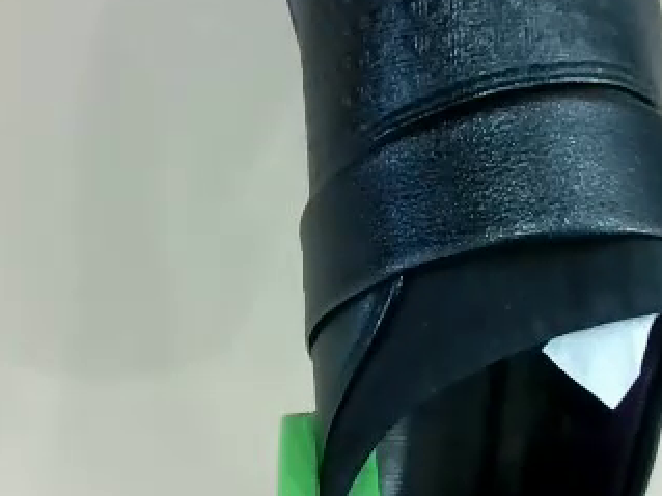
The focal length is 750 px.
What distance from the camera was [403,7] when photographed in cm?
11.5

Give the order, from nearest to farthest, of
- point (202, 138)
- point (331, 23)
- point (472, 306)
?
point (472, 306) → point (331, 23) → point (202, 138)

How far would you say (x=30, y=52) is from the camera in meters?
0.268

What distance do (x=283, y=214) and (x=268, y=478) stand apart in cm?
14.1

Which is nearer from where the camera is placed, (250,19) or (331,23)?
(331,23)

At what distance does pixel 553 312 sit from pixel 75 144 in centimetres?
23.1

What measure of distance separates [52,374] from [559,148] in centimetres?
29.1

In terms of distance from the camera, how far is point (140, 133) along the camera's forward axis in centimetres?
28.2

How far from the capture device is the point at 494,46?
0.110 meters

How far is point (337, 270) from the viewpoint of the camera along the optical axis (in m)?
0.115

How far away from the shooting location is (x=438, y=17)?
11.3cm

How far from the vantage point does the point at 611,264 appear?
101mm

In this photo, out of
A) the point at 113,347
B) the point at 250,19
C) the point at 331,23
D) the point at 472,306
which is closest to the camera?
the point at 472,306

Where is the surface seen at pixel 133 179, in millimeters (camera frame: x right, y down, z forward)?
(-78, -27, 290)

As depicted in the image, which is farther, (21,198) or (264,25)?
(21,198)

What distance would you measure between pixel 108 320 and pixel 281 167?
0.345ft

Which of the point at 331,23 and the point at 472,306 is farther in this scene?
the point at 331,23

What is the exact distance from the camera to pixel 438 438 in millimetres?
150

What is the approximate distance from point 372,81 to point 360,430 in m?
0.054

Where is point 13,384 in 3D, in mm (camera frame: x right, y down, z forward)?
(-153, 66, 338)

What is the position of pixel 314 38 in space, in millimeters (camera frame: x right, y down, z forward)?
(-3, -37, 130)

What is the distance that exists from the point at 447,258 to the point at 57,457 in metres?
0.316

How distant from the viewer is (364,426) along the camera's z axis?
0.111m
